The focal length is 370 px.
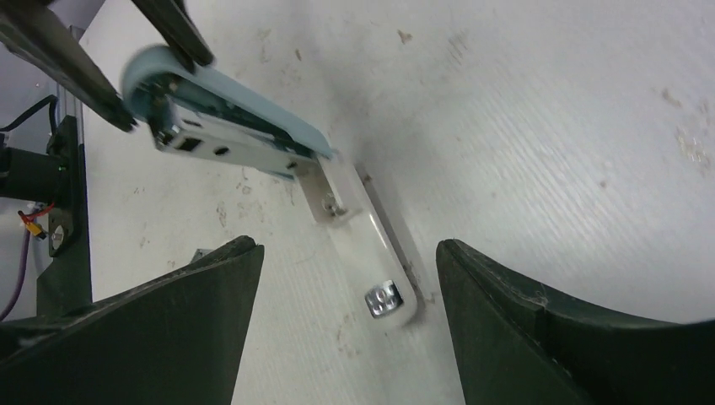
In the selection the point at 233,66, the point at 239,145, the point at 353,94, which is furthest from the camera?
the point at 233,66

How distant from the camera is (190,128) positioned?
0.128m

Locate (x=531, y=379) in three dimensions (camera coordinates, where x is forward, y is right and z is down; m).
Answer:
(0.074, 0.036, 0.036)

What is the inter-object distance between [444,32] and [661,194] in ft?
0.457

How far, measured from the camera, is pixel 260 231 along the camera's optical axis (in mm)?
272

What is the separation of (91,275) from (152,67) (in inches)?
15.34

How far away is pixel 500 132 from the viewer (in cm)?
18.7

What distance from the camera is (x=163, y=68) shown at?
0.125 metres

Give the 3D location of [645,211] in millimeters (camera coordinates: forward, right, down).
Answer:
(148, 119, 4)

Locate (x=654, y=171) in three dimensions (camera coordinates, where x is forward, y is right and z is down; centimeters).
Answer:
(14.9, 12.4, -1.2)

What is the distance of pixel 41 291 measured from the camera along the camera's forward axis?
47.4 centimetres

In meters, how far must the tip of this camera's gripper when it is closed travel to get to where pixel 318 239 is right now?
0.093

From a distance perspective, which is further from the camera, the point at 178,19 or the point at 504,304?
the point at 178,19

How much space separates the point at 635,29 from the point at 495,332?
159mm

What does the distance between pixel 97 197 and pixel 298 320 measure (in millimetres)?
353

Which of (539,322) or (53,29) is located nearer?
(539,322)

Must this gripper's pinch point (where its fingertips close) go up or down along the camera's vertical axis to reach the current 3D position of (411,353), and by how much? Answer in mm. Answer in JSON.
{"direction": "down", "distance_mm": 62}

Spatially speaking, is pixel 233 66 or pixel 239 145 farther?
pixel 233 66

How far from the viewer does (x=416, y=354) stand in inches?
7.48

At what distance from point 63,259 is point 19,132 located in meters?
0.344

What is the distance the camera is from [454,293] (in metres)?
0.129

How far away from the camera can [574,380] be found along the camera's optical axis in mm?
60

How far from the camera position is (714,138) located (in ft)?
0.463

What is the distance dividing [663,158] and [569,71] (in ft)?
0.187

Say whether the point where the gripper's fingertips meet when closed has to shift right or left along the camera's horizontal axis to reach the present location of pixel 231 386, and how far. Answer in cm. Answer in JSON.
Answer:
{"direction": "left", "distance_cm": 3.7}

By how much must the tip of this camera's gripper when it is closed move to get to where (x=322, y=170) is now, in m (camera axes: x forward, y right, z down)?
(0.062, -0.016, -0.036)

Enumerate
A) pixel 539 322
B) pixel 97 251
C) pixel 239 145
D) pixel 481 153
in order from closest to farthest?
pixel 539 322
pixel 239 145
pixel 481 153
pixel 97 251
